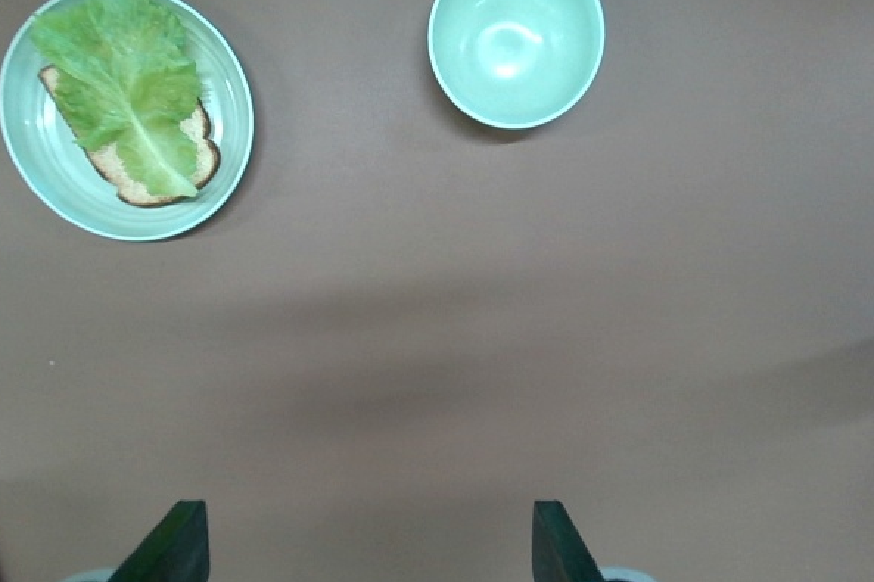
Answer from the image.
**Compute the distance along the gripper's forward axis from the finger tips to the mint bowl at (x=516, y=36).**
roughly 330mm

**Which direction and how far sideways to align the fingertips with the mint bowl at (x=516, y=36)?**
right: 100mm

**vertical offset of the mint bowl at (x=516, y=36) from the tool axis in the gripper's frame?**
up: 253mm

